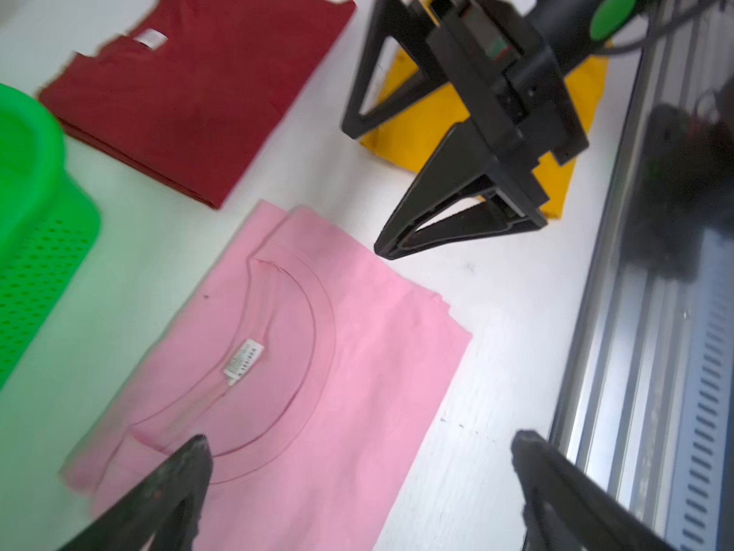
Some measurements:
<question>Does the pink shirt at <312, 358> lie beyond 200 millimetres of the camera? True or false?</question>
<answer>true</answer>
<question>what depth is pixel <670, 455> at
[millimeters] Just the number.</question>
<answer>270</answer>
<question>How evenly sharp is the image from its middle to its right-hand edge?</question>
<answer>The middle is fairly sharp, while the right-hand edge looks blurrier.</answer>
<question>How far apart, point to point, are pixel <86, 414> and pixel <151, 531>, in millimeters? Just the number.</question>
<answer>262</answer>
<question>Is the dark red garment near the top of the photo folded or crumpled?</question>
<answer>The dark red garment is folded.</answer>
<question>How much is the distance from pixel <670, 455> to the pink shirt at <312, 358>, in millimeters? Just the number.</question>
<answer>320</answer>
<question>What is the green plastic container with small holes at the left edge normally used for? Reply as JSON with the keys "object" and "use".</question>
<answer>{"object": "green plastic basket", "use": "holding or carrying items such as laundry"}</answer>
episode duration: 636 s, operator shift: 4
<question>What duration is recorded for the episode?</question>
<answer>The episode's recorded duration is 636 s.</answer>
